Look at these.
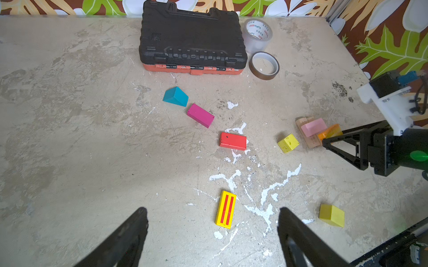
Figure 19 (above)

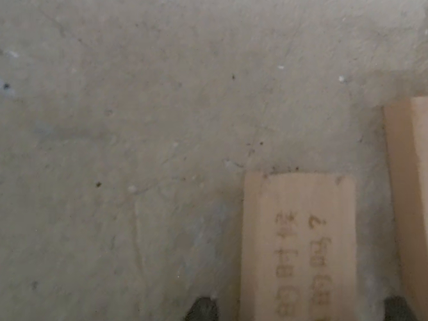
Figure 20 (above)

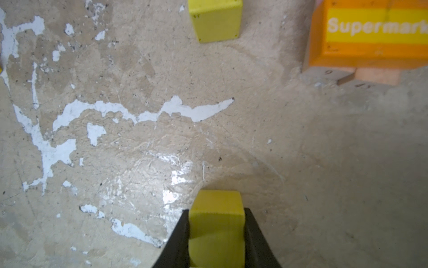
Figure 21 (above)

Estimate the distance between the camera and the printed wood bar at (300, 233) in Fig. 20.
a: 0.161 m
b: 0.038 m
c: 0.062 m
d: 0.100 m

d

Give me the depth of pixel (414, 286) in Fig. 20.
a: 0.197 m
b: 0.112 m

b

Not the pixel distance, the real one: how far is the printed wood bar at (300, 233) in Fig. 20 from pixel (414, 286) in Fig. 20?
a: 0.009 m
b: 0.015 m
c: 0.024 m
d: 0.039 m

d

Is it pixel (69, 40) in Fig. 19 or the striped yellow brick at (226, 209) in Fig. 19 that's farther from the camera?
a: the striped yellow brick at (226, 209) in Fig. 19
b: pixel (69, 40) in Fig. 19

b

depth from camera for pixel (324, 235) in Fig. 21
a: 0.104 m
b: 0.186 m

a

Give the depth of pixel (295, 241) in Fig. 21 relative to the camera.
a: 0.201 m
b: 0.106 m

b

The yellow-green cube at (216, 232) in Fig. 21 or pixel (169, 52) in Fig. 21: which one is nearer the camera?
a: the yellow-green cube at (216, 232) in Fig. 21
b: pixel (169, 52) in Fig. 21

a

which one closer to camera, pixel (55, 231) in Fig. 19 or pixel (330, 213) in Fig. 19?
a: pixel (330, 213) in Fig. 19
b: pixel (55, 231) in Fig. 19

b

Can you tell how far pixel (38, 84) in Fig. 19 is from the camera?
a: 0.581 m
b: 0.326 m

b

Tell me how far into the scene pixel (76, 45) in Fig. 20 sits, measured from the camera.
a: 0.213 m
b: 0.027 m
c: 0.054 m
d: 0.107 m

d

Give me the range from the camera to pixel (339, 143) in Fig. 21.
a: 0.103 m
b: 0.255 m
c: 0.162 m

a

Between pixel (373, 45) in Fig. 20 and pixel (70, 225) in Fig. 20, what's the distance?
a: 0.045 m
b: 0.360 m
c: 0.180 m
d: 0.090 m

d

